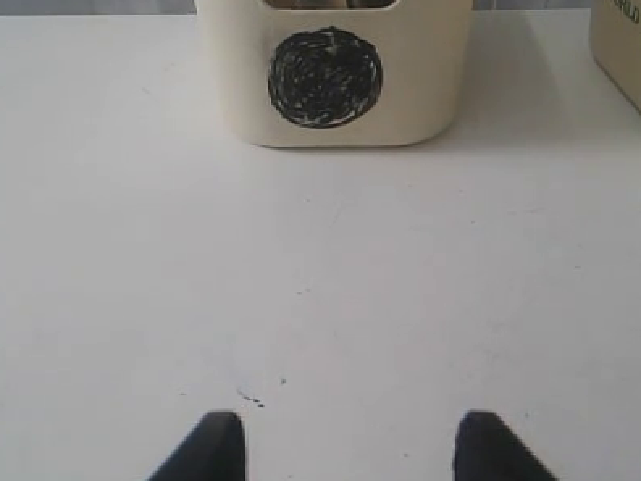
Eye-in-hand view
Q1. Depth reading at the spot at (81, 394)? Answer in centimetres.
A1. 33.7 cm

Q2. What's the depth of the spot at (467, 280) in this frame? Answer in centimetres.
A2. 39.3 cm

Q3. Is the distance from the camera to the spot at (446, 34) smaller than the distance from the camera to the spot at (54, 16)?
A3. Yes

